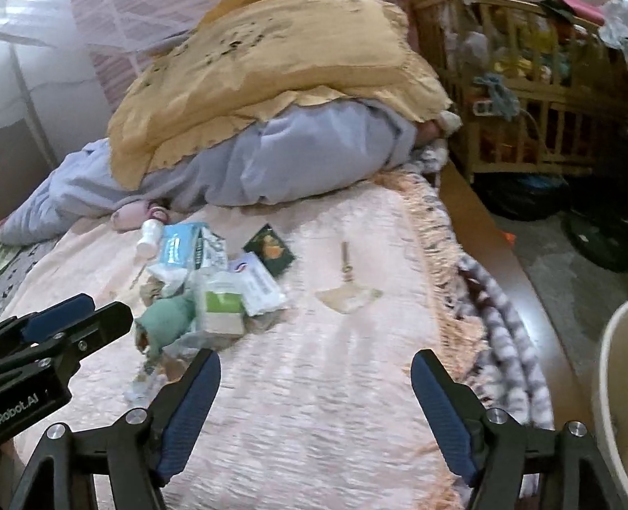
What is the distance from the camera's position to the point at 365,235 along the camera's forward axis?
37.5 cm

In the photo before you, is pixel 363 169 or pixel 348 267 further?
pixel 363 169

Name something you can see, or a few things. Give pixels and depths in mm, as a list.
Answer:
- wooden crib (531, 86): 689 mm

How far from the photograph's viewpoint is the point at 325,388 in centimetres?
23.8

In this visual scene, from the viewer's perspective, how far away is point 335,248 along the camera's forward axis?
1.252 feet

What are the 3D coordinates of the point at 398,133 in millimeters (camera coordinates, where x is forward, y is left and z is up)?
(410, -122, 178)

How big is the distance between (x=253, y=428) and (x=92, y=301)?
16.2 centimetres

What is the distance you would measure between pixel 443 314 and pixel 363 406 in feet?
0.37

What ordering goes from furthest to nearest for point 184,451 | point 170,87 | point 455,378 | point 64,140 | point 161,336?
point 64,140 → point 170,87 → point 161,336 → point 455,378 → point 184,451

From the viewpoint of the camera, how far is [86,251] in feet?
2.02

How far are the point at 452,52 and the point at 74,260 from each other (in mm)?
1248

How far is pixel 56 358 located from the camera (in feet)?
0.29

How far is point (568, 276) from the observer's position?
0.75 meters

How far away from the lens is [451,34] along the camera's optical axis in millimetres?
718

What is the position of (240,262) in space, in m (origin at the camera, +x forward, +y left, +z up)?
(0.401, 0.098, -0.009)

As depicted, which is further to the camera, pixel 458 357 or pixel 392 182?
pixel 392 182

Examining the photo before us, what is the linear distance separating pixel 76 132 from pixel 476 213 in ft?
7.14

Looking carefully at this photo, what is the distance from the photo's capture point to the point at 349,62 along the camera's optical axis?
38.6cm
